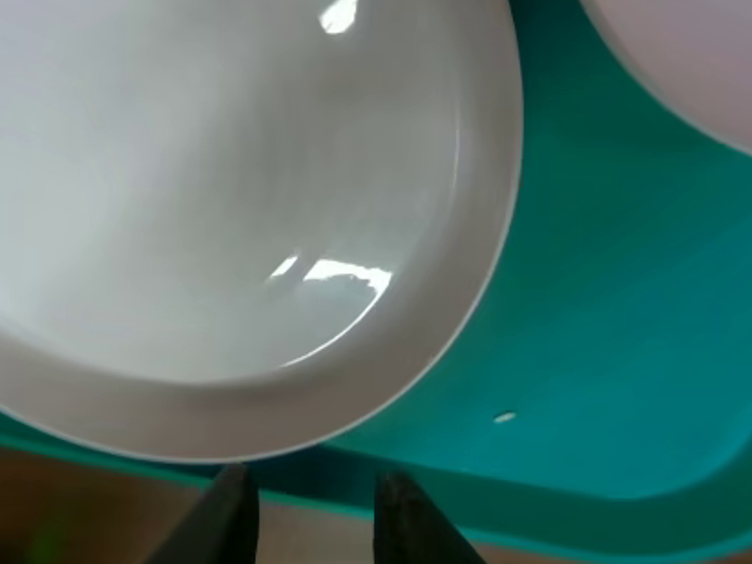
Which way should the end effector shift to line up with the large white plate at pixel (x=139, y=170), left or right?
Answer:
Left, I think.
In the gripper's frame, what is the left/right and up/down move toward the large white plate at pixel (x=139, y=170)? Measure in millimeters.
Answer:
It's 45 millimeters to the left and 31 millimeters up in the gripper's frame.
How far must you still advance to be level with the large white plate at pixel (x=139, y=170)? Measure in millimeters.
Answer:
79 millimeters or so.
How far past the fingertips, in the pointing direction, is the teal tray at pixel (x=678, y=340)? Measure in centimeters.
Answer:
Something like 6.6 centimeters.
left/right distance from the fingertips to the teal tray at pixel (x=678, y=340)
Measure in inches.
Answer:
Best guess: 3.9 inches to the right.
